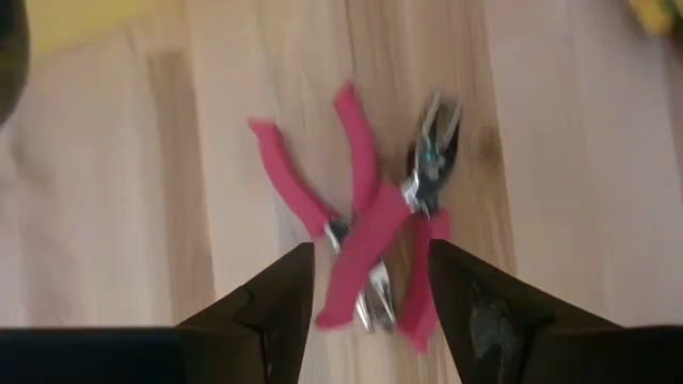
the surface at (127, 117) distance to camera	0.22 m
depth reading for the surface at (280, 134)	0.21 m
real distance the surface at (122, 73) to the surface at (316, 114)	0.13 m
deeper of the surface at (353, 162) and the surface at (25, 53)	The surface at (25, 53)
the surface at (584, 225) / the surface at (25, 53) distance	0.36 m
sensor-to-surface at (584, 225) distance	0.19 m
